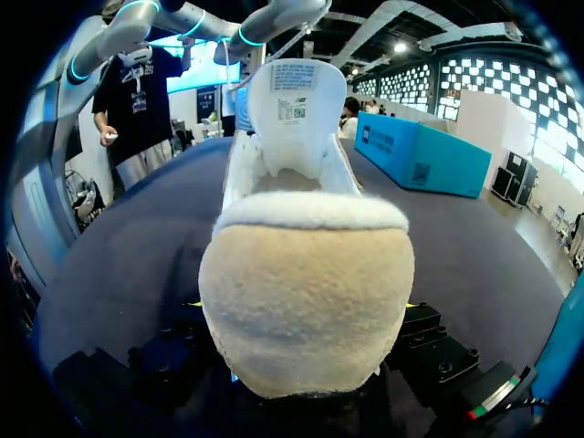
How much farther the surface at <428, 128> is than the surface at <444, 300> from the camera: 14.2 cm.
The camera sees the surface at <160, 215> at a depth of 23.6 cm.
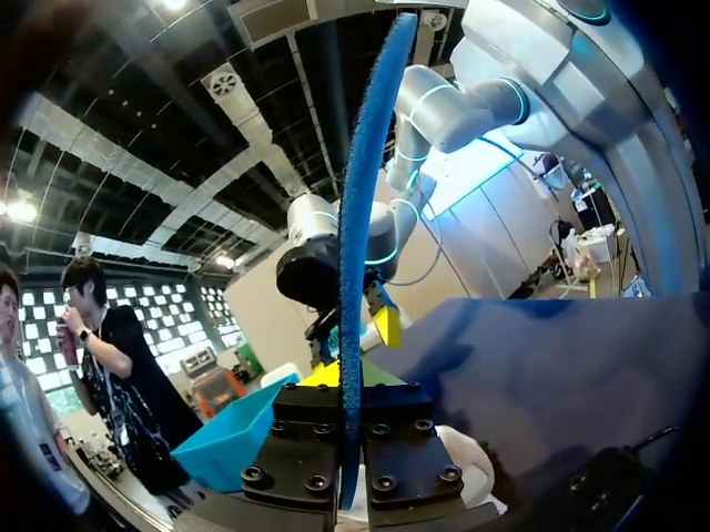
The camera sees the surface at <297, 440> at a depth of 6.1 cm.
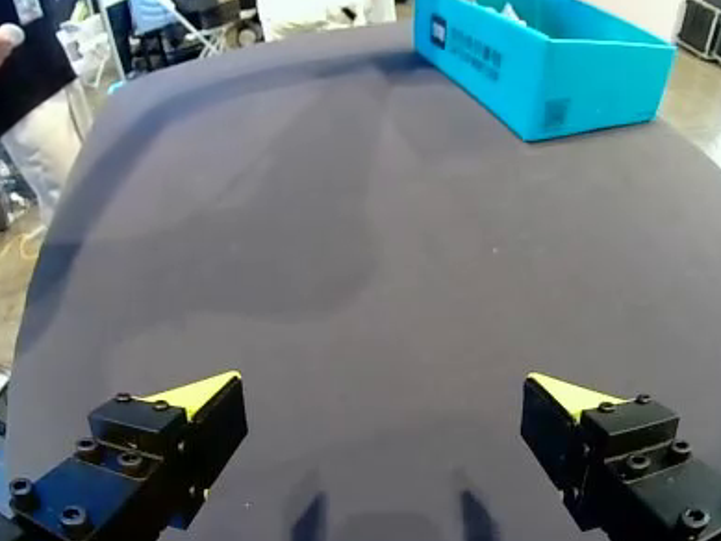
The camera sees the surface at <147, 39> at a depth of 245.0 cm.
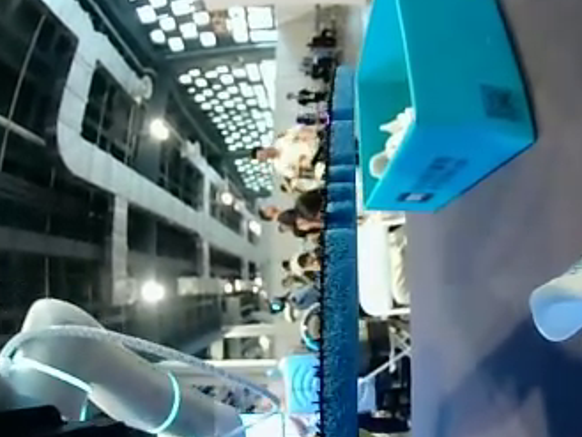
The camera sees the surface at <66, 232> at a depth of 550.9 cm.
